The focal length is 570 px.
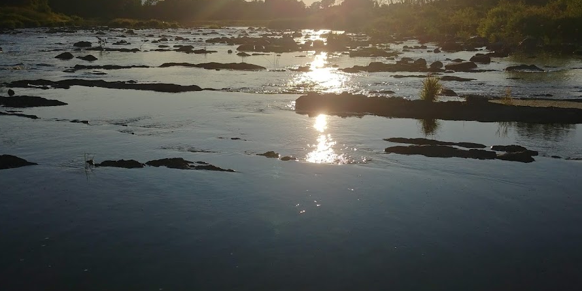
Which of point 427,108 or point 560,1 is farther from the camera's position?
point 560,1

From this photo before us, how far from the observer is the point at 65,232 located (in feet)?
21.8

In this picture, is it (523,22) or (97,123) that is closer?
(97,123)

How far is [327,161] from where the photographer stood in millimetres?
9874

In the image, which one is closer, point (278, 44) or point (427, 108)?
point (427, 108)

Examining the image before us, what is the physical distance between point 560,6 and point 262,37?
27.0 meters

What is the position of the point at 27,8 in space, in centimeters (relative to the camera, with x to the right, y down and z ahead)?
(-3561, -1855, 7722)

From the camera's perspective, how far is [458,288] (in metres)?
5.38

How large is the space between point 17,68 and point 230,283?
77.8 feet

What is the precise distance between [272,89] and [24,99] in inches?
313

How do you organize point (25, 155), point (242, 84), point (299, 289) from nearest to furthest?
1. point (299, 289)
2. point (25, 155)
3. point (242, 84)

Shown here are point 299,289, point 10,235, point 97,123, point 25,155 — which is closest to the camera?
point 299,289

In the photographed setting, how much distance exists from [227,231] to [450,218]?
2799 millimetres

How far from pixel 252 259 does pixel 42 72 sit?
21320 mm

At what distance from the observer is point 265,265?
5.84 meters

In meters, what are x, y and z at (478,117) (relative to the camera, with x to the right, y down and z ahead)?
(4.63, -0.69, 13.87)

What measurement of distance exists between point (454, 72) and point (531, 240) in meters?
19.5

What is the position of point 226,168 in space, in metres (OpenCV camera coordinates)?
(-1.05, 0.37, 9.33)

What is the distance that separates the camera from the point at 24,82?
66.9ft

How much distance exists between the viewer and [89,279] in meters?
5.53

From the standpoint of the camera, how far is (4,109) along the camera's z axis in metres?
15.1

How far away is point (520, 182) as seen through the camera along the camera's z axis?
857 cm

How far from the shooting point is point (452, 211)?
7.36 meters
